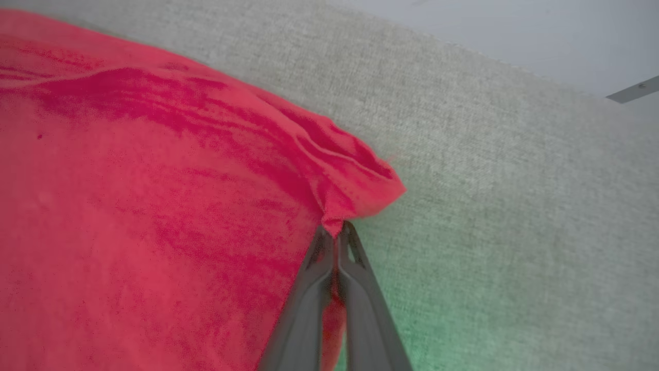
What's the range from the camera to the spot at pixel (592, 257)? Measure in centimeters.

Roughly 12.7 cm.

How much distance lies between the spot at pixel (389, 255) and the spot at pixel (549, 255), point to point? Measure in centimeters.

I get 8.1 cm.

From this vantage point, how far off is the spot at pixel (397, 266)? Measure in centimeters.

11.6 cm.

What's the depth of the spot at pixel (549, 255) in this frame? Measure in centimeters.

It's about 12.2 cm away.

Give the depth of the spot at pixel (519, 292) relative to the camera. Measure in centimeters.

About 11.6 cm.

How far back from the lens is the spot at pixel (389, 255)? Measure in centimeters.

I'd estimate 11.7 cm.

Length of the straight line joining the spot at pixel (592, 257) and the spot at pixel (519, 292)? Measure in centimeters.

The distance is about 5.2 cm.

